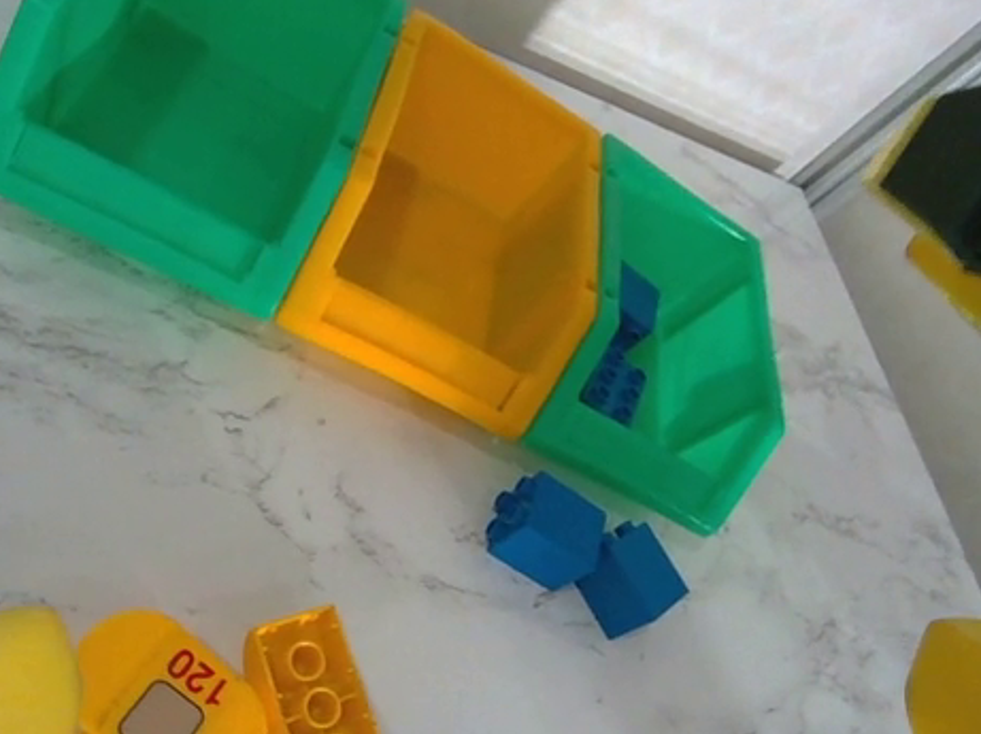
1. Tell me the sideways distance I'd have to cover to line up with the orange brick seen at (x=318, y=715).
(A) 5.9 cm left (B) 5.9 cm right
A
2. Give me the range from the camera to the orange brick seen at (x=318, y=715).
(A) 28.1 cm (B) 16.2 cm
A
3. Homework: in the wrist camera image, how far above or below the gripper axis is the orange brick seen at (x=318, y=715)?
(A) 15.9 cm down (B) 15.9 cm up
A
